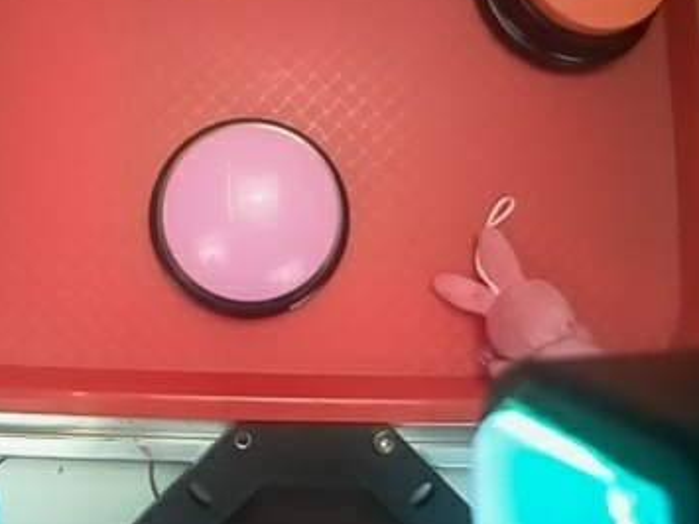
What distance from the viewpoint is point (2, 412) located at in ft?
0.85

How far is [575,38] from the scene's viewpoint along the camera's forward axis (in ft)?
0.97

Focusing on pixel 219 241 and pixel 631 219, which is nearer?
pixel 219 241

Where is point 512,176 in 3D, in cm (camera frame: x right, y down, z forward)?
(7.5, -3.9, 31.0)

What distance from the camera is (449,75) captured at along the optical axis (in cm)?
30.7

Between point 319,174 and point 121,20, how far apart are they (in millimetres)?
121

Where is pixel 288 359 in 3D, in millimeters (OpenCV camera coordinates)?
(-26, 43, 289)

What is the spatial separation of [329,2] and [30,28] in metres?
0.14

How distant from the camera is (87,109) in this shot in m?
0.28

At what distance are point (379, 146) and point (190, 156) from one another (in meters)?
0.09

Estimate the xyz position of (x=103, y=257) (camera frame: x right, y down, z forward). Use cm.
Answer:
(-10.8, -0.2, 27.6)

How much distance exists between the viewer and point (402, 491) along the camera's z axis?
0.28 metres

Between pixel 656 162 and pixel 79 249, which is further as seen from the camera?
pixel 656 162

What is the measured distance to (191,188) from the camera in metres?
0.25

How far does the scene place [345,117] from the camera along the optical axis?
297 millimetres

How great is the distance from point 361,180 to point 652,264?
14.3 cm

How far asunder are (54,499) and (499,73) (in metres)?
0.28

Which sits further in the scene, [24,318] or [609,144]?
[609,144]

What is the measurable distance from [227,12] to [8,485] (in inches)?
9.23

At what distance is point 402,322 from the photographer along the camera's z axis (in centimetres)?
29.8

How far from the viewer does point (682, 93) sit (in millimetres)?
324
